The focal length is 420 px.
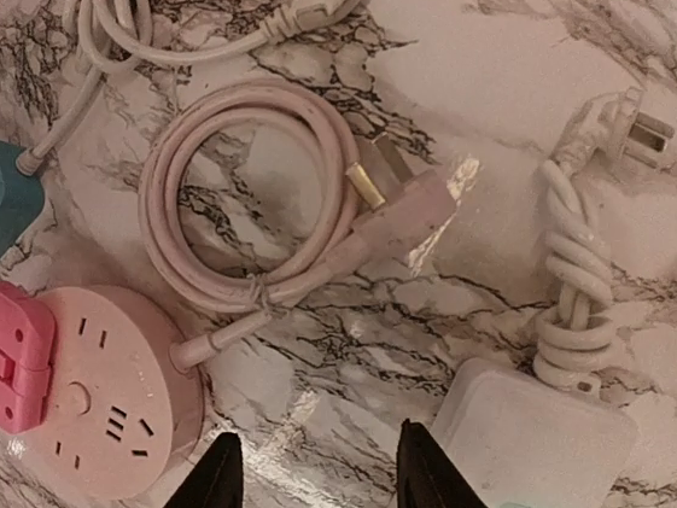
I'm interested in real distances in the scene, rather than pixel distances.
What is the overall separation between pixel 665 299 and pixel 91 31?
1.001ft

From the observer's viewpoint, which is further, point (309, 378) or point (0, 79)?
point (0, 79)

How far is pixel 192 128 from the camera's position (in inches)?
6.70

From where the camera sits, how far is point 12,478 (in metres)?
0.19

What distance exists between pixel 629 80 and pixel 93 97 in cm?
27.8

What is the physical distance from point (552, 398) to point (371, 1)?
18.6 centimetres

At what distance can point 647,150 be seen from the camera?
132mm

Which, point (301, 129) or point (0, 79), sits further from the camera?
point (0, 79)

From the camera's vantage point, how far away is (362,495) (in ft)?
0.54

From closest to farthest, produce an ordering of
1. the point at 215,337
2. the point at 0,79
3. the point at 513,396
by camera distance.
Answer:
the point at 513,396, the point at 215,337, the point at 0,79

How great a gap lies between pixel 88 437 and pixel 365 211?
0.15 m

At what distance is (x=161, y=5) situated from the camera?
187 millimetres

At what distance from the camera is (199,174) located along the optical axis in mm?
179

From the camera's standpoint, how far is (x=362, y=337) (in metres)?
0.17

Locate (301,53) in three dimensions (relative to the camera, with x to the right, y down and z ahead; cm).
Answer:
(-1.6, -9.2, 17.6)

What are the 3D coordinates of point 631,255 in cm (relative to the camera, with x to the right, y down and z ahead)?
(13.1, 0.2, 15.5)

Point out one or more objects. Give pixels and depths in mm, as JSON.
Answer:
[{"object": "plug", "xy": [6, 355], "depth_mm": 139}, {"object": "round socket", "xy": [116, 393], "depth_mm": 148}, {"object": "white power strip", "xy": [538, 436], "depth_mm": 127}]

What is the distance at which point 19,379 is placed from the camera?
0.14 metres
